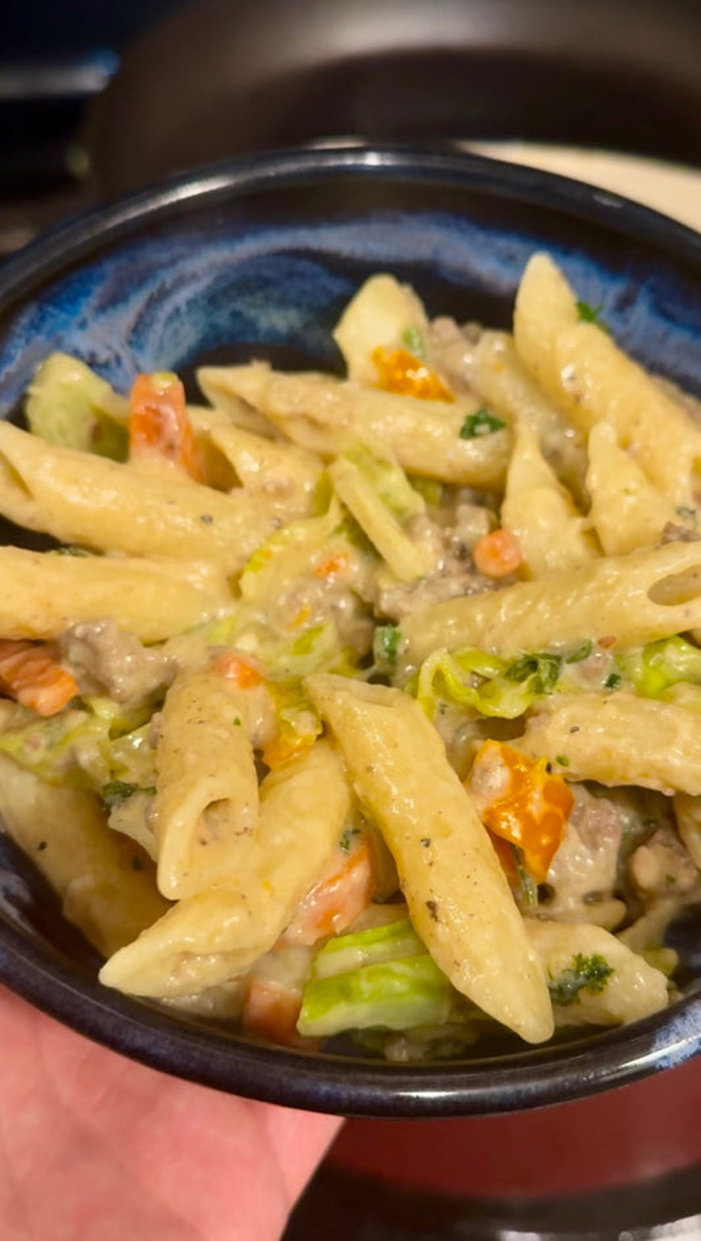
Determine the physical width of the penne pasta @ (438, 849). 0.5 inches
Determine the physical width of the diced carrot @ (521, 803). 0.5 inches
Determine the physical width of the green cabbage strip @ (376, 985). 0.5 inches
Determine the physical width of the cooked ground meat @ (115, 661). 0.4 inches
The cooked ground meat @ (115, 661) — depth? 9.4 inches
